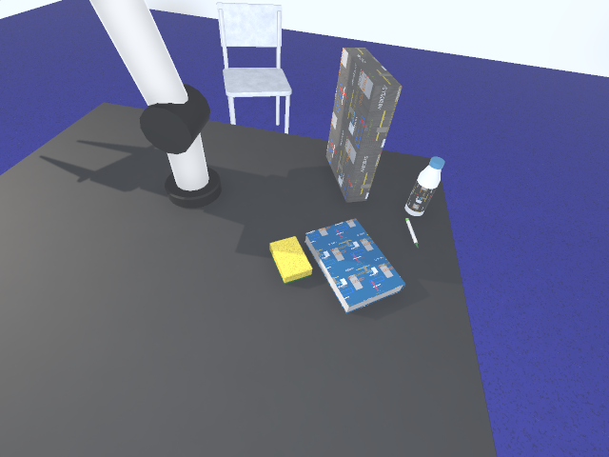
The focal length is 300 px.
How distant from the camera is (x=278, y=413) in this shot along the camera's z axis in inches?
18.06

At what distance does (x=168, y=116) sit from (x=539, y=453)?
1678 millimetres

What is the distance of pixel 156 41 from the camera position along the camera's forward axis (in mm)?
514

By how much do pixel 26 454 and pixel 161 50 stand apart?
2.078ft

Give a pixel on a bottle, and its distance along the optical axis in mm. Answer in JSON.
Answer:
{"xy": [424, 187], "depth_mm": 707}

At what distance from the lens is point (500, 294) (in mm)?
1630

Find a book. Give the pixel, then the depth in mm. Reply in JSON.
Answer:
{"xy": [353, 265], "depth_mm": 620}

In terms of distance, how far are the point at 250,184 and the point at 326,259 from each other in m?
0.319

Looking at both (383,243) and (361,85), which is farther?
(383,243)

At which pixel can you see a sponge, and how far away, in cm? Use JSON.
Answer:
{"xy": [290, 260], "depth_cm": 61.6}

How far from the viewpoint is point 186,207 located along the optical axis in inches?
28.44

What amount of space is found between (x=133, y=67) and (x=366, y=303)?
0.596 m

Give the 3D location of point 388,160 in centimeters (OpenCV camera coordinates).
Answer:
(25.9, -20.9, 93.2)

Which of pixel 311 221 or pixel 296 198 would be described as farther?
pixel 296 198

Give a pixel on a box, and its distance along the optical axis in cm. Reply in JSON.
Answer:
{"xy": [360, 121], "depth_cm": 64.9}

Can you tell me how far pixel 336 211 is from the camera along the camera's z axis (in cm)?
76.2

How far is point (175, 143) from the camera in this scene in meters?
0.605

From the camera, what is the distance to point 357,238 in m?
0.670

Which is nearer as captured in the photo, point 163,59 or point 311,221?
point 163,59

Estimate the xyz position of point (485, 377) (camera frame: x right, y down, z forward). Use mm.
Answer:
(798, 655, 1332)

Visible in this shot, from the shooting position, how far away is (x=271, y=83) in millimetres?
2097
